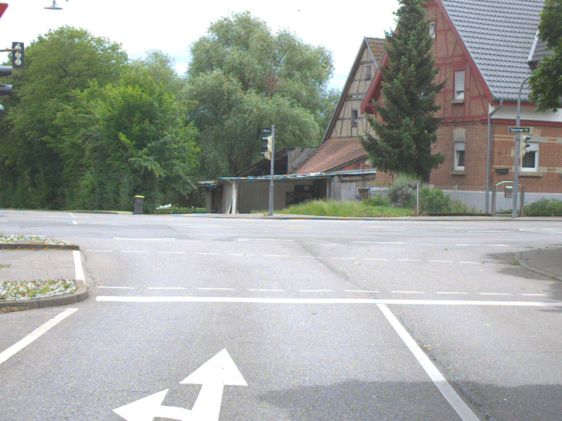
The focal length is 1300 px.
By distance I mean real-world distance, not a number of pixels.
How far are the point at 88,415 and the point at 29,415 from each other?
0.36m

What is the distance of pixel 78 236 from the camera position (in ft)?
92.2

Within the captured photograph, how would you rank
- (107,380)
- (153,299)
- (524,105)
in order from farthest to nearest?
(524,105)
(153,299)
(107,380)

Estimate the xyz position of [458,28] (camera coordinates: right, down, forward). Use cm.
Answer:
(771, -785, 5631)

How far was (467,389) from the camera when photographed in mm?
9784

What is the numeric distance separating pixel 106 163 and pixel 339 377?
68811mm

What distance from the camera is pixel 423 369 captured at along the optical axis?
10.6m

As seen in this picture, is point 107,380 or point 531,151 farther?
point 531,151

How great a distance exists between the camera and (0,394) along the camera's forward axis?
8728 millimetres

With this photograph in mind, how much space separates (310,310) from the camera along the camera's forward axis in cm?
1489

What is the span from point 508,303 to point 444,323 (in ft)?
10.1

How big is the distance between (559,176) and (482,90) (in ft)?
15.8

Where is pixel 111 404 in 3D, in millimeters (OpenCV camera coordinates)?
(-1129, 1282, 8617)

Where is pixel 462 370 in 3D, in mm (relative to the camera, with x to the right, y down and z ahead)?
(1508, 1322, 10815)

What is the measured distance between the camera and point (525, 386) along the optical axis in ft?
33.2

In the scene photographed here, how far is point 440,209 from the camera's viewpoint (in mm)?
49725

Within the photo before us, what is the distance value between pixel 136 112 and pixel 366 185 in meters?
13.5

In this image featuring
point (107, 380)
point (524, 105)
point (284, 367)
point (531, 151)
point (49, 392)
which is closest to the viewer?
point (49, 392)

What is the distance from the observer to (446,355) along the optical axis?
11.7 meters

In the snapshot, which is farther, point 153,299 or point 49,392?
point 153,299

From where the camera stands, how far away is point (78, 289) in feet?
49.2

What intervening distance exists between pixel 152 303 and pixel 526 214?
35785 millimetres
